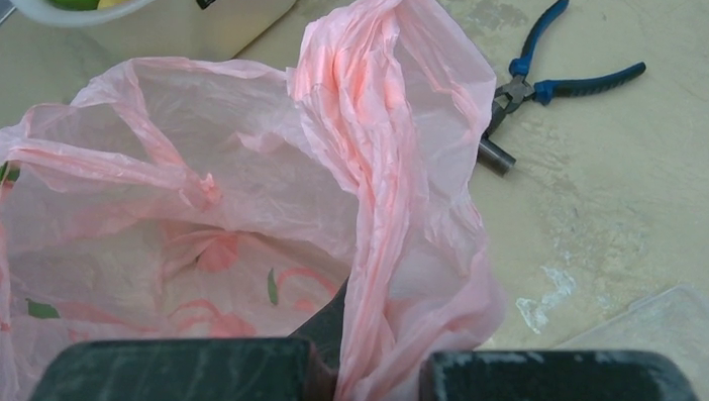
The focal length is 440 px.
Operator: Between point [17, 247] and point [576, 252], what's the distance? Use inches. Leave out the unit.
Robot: 15.8
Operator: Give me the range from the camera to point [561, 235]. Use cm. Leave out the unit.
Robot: 38.5
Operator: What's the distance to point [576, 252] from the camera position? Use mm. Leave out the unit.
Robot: 378
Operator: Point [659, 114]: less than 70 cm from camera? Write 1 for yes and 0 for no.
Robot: 1
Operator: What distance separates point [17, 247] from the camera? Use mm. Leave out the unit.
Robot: 240
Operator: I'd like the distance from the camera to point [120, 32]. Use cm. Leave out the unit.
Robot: 39.8
